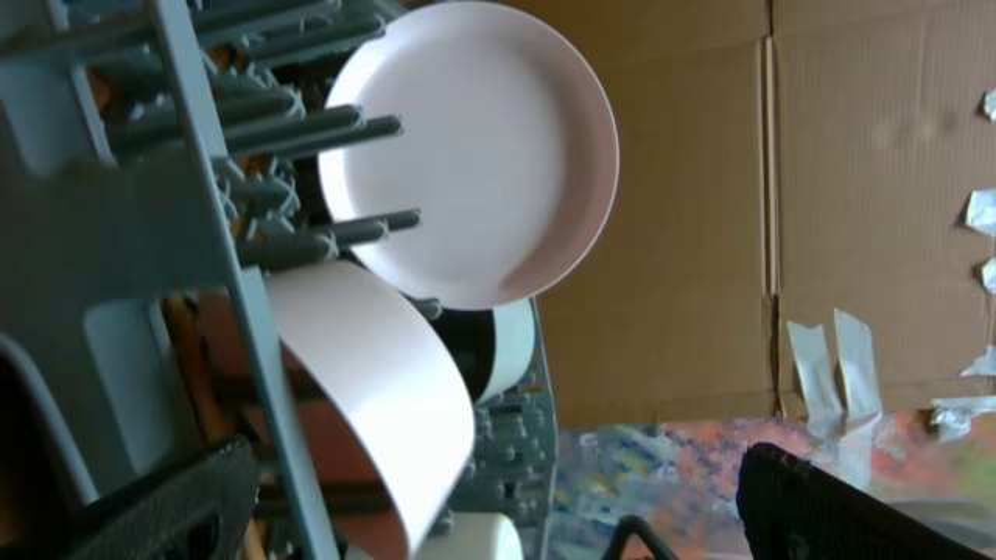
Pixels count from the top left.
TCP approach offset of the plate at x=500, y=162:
0.261 metres.
